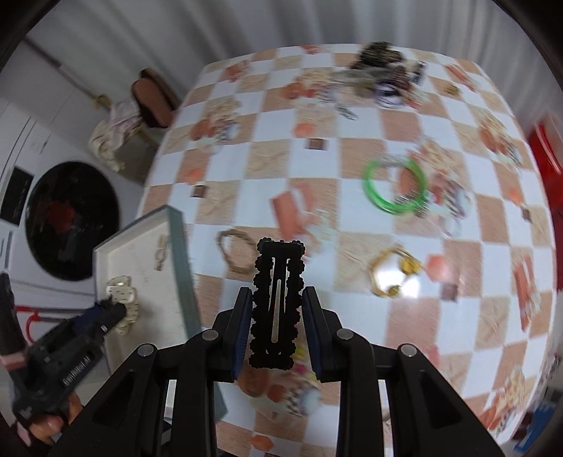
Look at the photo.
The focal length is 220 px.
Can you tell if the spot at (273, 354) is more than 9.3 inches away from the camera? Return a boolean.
false
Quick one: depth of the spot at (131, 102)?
approx. 24.7 inches
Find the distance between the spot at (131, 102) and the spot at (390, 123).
approx. 38.1 inches
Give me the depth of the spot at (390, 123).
approx. 9.7 inches
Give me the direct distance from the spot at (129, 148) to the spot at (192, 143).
approx. 42.0 inches
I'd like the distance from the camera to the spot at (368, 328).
approx. 7.8 inches
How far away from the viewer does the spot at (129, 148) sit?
approx. 39.5 inches
